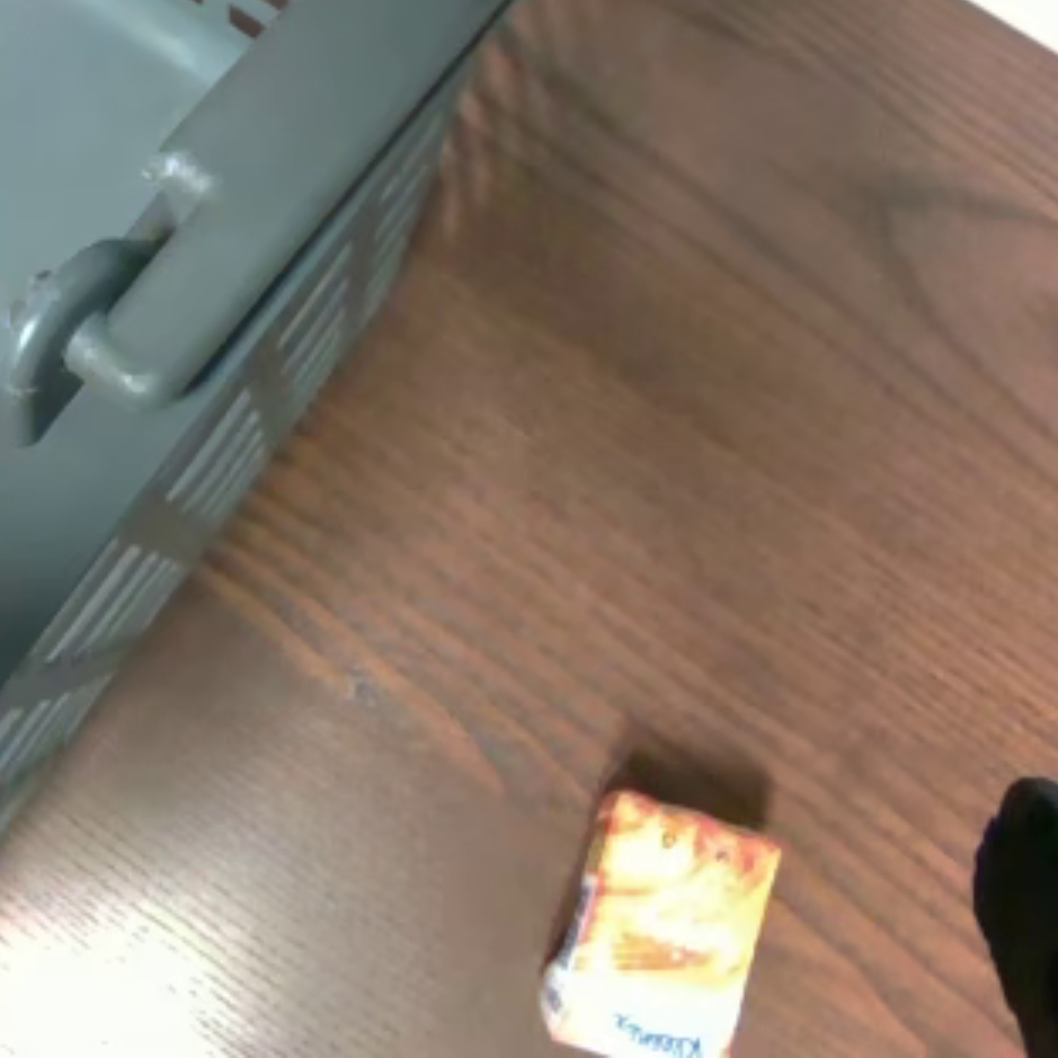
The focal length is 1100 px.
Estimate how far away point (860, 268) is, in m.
0.404
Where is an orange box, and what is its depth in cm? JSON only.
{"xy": [650, 971], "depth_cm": 32.2}
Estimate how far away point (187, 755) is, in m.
0.357
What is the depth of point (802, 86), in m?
0.417
